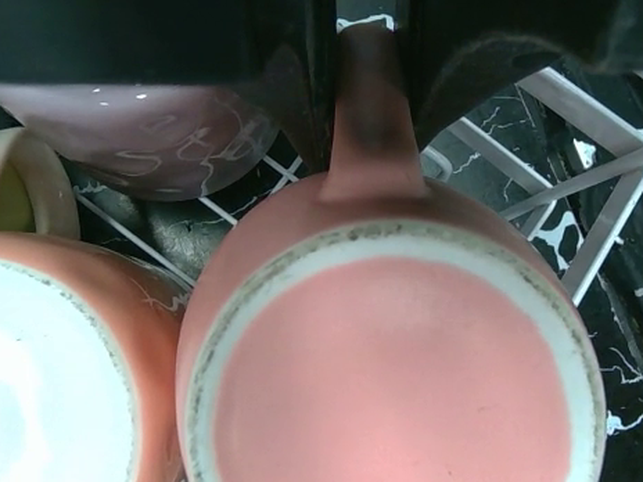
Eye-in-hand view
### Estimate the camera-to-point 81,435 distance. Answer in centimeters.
10.6

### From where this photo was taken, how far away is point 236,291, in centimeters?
7.4

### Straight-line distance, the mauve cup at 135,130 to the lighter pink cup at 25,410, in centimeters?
6.6

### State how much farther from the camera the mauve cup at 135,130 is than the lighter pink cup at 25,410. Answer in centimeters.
2.7

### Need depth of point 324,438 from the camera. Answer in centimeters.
7.5

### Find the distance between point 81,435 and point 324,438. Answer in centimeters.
5.8

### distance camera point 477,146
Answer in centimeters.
21.3

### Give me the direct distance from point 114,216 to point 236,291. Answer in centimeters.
19.0

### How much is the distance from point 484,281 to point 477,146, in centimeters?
15.2

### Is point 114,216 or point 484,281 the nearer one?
point 484,281

